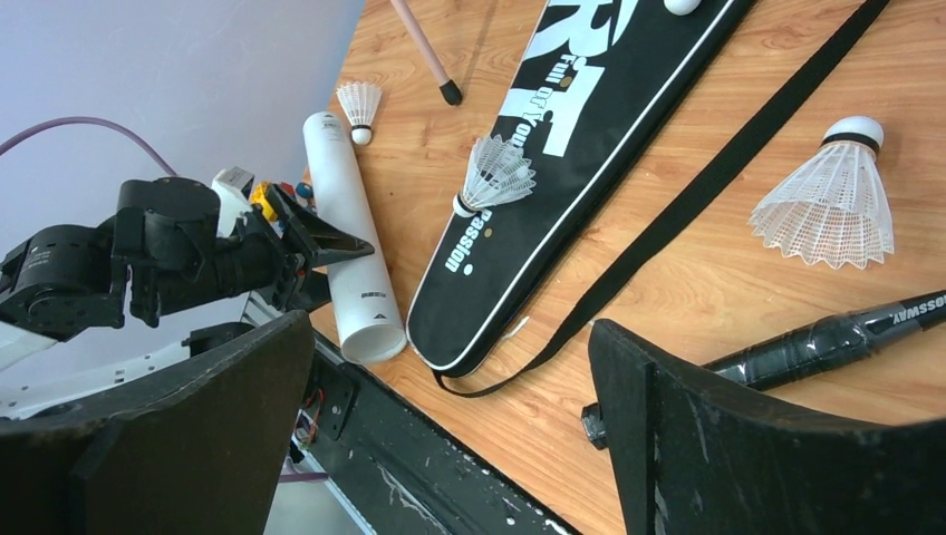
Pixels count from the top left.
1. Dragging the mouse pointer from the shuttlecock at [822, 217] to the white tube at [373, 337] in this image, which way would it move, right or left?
left
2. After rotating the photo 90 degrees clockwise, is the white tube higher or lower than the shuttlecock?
higher
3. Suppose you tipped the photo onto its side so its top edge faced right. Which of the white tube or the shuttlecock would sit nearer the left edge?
the white tube
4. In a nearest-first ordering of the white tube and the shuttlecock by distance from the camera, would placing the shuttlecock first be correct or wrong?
correct
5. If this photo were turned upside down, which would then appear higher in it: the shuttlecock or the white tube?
the white tube
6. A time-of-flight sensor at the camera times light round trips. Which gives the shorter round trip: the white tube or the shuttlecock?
the shuttlecock
